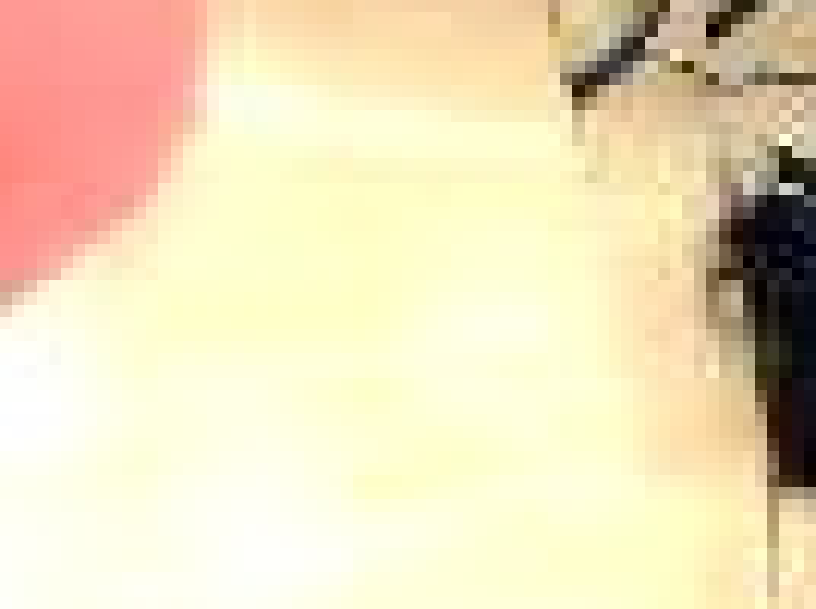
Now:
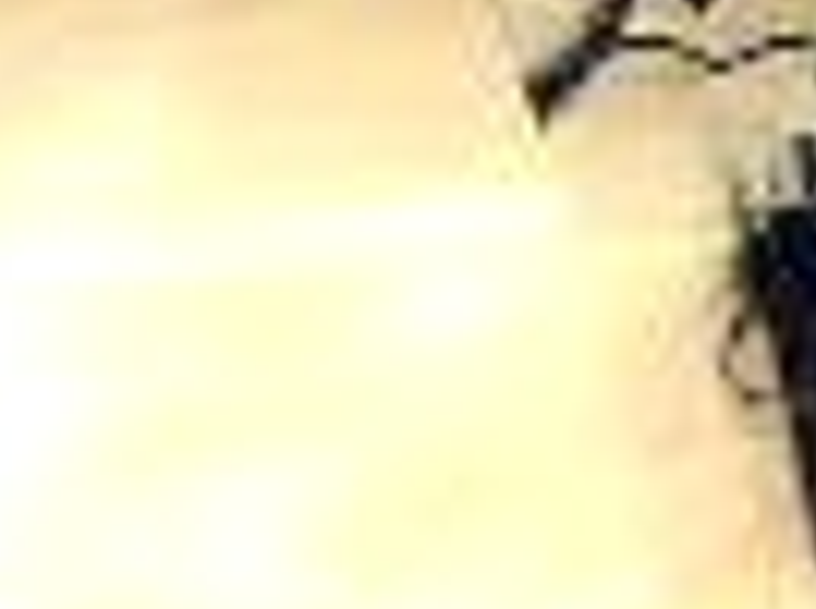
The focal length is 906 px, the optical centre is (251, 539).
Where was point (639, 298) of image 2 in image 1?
[636, 248]
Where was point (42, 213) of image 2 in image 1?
[294, 93]
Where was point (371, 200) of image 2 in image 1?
[465, 123]
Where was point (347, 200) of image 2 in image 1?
[451, 120]
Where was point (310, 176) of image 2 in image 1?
[432, 103]
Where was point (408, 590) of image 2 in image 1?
[468, 345]
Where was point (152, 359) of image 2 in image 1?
[342, 180]
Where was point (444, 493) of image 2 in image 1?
[494, 297]
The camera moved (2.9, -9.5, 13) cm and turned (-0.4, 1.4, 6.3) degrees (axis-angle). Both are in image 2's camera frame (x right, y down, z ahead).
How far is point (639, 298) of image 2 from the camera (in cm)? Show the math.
In image 1: (636, 248)
Lens distortion: too large to triangulate
Estimated depth ≈ 34.6 cm
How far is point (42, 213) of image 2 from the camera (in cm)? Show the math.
In image 1: (294, 93)
Lens distortion: too large to triangulate
Estimated depth ≈ 16.1 cm
